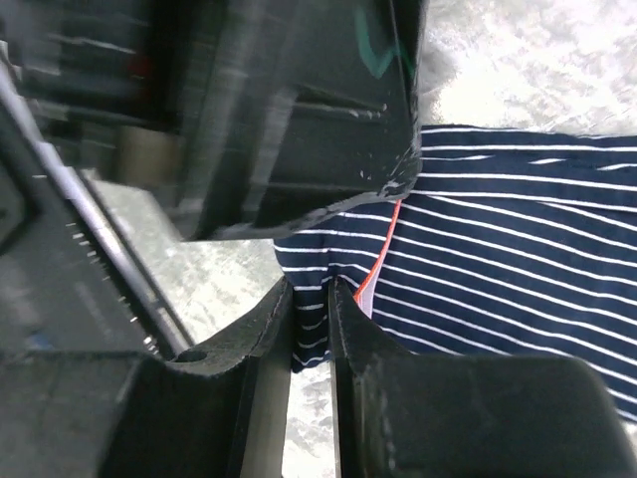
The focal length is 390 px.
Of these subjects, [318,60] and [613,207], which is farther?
[613,207]

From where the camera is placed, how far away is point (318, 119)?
0.086m

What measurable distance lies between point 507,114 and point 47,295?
24.1 centimetres

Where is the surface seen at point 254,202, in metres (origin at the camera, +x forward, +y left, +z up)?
(0.071, 0.013, 0.006)

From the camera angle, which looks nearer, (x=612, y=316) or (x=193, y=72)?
(x=193, y=72)

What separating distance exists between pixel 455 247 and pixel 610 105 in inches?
2.85

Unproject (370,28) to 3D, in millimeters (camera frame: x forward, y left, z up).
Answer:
(84, -10, 45)

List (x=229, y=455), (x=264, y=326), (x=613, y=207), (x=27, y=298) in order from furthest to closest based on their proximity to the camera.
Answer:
(x=27, y=298)
(x=613, y=207)
(x=264, y=326)
(x=229, y=455)

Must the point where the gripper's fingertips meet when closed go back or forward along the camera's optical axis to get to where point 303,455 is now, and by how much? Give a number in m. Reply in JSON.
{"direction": "forward", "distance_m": 0.034}

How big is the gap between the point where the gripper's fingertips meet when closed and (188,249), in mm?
73

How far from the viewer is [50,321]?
0.212 meters

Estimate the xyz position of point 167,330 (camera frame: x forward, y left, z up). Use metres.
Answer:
(0.197, 0.080, -0.047)

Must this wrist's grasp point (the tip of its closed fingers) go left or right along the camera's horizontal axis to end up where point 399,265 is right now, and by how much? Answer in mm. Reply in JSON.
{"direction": "right", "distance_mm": 34}

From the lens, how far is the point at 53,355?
0.034 m

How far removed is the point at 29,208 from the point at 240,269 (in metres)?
0.125

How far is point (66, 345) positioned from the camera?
211 mm

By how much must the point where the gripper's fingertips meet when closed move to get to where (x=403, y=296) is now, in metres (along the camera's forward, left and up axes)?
(0.005, -0.036, -0.005)

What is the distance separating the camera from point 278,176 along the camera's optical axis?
0.283 feet

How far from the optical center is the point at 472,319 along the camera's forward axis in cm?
14.9

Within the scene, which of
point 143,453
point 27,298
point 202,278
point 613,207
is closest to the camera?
point 143,453

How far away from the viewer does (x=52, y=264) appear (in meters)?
0.207

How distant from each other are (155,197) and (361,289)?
0.311 feet

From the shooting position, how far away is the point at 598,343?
0.454 feet

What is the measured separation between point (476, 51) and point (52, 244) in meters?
0.223

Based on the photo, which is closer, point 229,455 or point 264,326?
point 229,455

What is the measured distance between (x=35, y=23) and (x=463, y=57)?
138 mm

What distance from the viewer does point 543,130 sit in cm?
14.2
